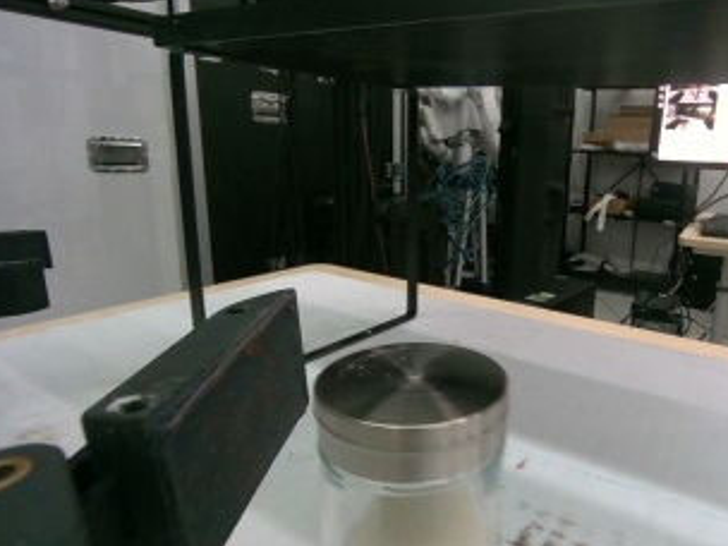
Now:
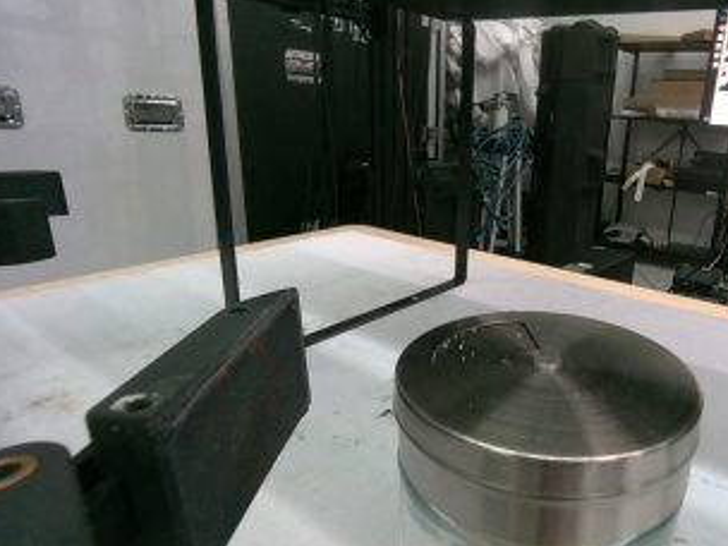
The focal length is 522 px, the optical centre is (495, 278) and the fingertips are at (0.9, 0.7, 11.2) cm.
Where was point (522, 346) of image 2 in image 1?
[398, 366]
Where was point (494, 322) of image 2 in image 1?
[384, 351]
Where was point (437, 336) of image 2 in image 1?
[347, 361]
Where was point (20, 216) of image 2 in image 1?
[20, 275]
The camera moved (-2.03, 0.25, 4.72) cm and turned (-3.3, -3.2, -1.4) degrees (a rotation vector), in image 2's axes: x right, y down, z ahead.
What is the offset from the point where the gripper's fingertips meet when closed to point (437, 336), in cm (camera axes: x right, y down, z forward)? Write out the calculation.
In image 1: (347, 361)
Lens distortion: small
With the camera's turn undone = (347, 361) rotated by (3.3, 3.2, 1.4) degrees = (377, 326)
Disparity in x = 377 − 437 = -60 px
Pixels from centre = 377 − 495 = -118 px
Depth = (focal length × move right − pixels from centre × move ahead) / disparity = (522 × (-2.03) − (-118) × 4.72) / (-60) = (-1059.66 − (-556.96)) / (-60) = -502.7 / (-60) = 8.4 cm
Right of the camera = (x − centre x) × depth / focal length = (437 − 495) × 8.4 / 522 = -0.9 cm
Down from the camera = (y − centre y) × depth / focal length = (336 − 278) × 8.4 / 522 = 0.9 cm
Offset = (right, down, depth) − fingertips = (-0.9, 0.9, 8.4) − (0.9, 0.7, 11.2) = (-1.8, 0.2, -2.8) cm
If I closed now, would that point be between the fingertips? maybe
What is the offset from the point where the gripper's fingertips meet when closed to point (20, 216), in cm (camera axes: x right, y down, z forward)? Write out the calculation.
In image 1: (20, 275)
Lens distortion: small
With the camera's turn undone = (20, 275) rotated by (3.3, 3.2, 1.4) degrees = (70, 235)
Disparity in x = 70 − 20 = 50 px
Pixels from centre = 70 − 495 = -425 px
Depth = (focal length × move right − pixels from centre × move ahead) / disparity = (522 × (-2.03) − (-425) × 4.72) / 50 = (-1059.66 − (-2006)) / 50 = 946.34 / 50 = 18.9 cm
Right of the camera ≈ -17.4 cm
Down from the camera ≈ -2.3 cm
Offset = (right, down, depth) − fingertips = (-17.4, -2.3, 18.9) − (0.9, 0.7, 11.2) = (-18.3, -3.0, 7.7) cm
If I closed now, would that point be between the fingertips? no
